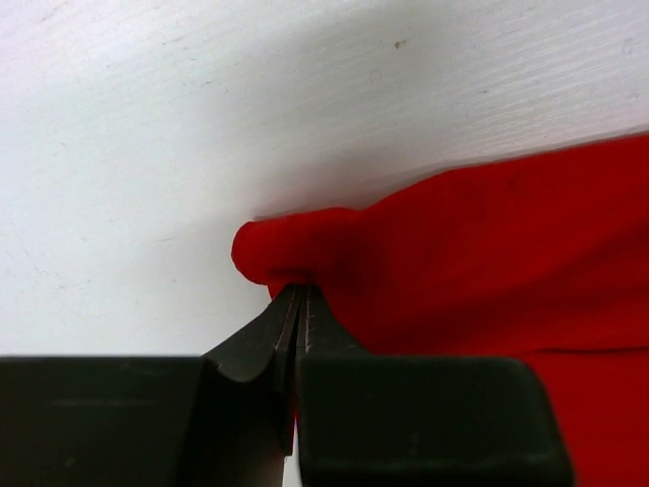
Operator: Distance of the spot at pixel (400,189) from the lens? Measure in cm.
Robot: 13.3 cm.
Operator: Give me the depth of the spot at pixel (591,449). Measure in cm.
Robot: Close to 18.6 cm.
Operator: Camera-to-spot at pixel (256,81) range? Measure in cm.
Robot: I'd estimate 12.0 cm.
